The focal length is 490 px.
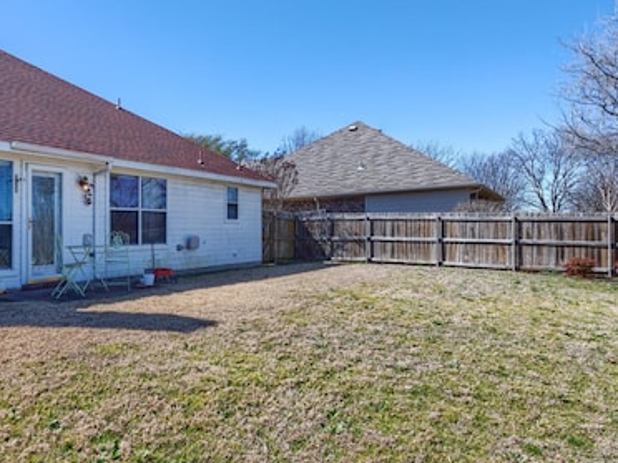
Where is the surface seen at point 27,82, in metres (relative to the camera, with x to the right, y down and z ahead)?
(-6.23, -3.32, 9.96)

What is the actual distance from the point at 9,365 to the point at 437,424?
3265 mm

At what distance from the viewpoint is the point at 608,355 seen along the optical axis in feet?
17.6

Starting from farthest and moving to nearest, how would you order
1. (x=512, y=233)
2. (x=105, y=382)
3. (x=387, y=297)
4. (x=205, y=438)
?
(x=512, y=233), (x=387, y=297), (x=105, y=382), (x=205, y=438)

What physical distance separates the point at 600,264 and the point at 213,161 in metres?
9.44

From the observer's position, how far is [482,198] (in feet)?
68.3

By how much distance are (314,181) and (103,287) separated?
13493 millimetres

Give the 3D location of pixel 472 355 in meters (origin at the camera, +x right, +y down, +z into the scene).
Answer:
(1.52, 1.19, 4.91)

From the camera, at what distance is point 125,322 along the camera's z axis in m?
5.16

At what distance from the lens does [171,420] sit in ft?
10.1

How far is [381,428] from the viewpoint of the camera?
10.7 feet

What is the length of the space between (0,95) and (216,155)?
6002 mm

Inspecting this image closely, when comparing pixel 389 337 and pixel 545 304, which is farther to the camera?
pixel 545 304

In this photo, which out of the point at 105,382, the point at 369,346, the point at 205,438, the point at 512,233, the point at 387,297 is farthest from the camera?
the point at 512,233

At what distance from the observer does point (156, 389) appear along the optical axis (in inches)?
136

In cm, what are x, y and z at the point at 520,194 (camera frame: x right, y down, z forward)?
(1370, -240, 3487)

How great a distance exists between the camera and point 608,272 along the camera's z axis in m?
12.1

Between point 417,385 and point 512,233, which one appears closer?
point 417,385

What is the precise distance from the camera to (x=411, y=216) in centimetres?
1413

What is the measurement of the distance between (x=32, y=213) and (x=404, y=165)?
46.7 ft

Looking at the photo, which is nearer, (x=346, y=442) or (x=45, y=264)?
(x=346, y=442)

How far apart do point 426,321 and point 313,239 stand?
9.51 m

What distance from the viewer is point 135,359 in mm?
3989
